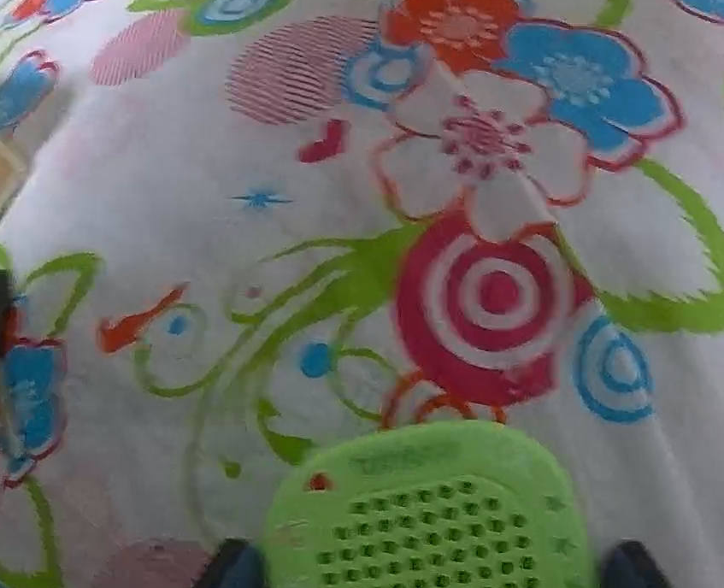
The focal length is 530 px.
[INFO] straight-line distance point (185, 306) to point (400, 62) (millimetres): 111
[INFO] distance camera to point (406, 255) (millimetres): 142
[INFO] point (361, 528) z-depth (millimetres): 106
[INFO] which farther point (700, 67) or point (365, 255): point (700, 67)
[INFO] nearer item, point (185, 306) vs point (400, 62): point (185, 306)
[INFO] distance from camera to point (399, 109) (millimetres): 166
